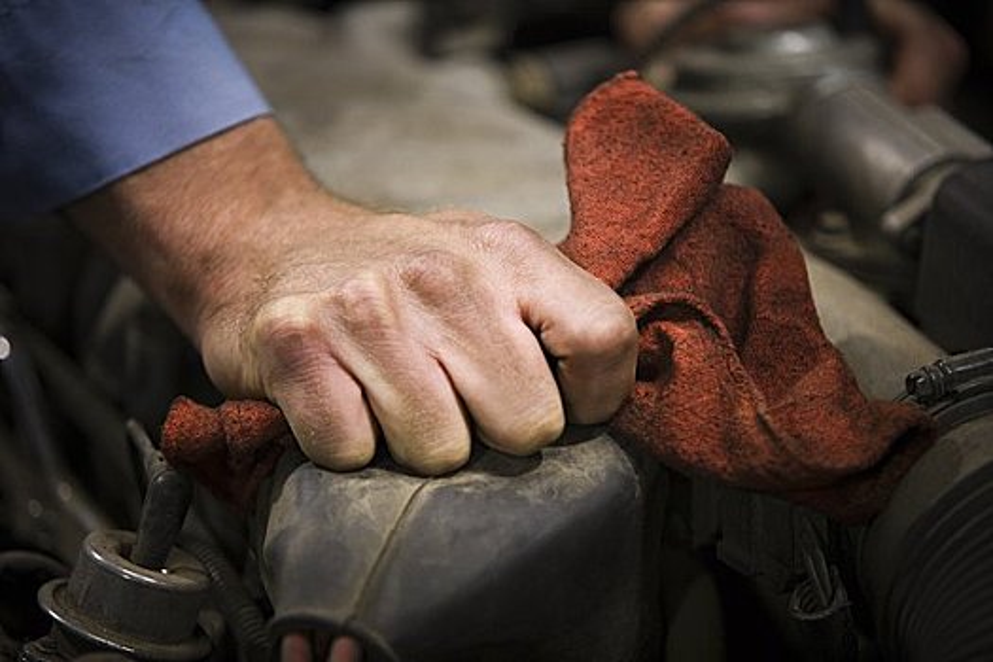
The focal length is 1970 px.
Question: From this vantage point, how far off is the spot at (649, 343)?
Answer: Approx. 56.5 centimeters.

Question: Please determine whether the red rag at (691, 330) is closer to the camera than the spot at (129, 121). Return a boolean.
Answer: True

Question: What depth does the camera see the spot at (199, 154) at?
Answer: Approx. 66.6 centimeters.

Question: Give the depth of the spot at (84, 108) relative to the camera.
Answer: Approx. 67.6 centimeters.

